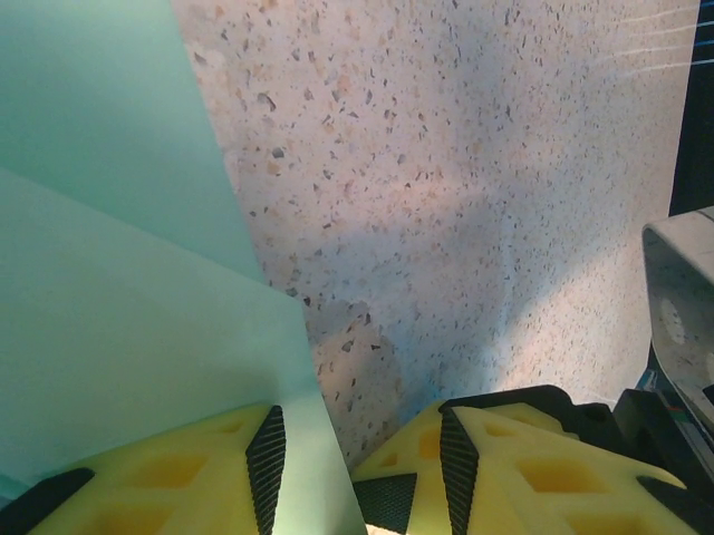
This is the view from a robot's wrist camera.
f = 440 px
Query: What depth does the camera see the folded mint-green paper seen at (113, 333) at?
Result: 6.9cm
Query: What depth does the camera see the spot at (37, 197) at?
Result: 6.1cm
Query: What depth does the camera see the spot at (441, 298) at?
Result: 15.1cm
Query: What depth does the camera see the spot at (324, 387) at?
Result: 11.5cm
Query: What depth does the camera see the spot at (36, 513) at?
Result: 5.3cm
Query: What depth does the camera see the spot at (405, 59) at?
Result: 11.9cm
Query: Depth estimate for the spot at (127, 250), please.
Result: 7.0cm
